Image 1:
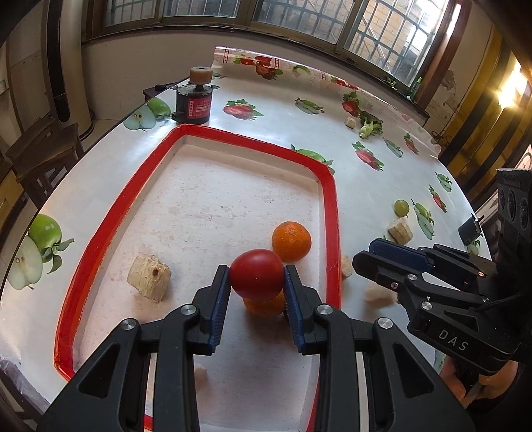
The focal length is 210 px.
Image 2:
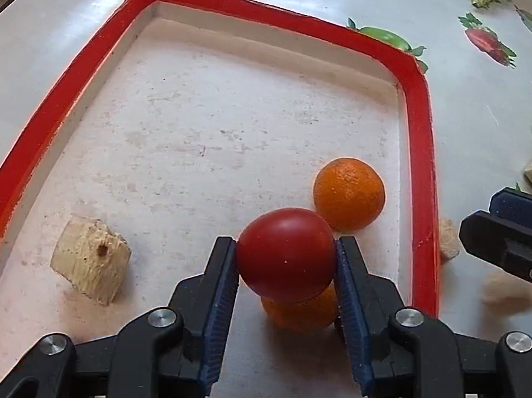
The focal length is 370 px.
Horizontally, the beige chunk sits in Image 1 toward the left.
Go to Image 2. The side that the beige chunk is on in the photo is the left.
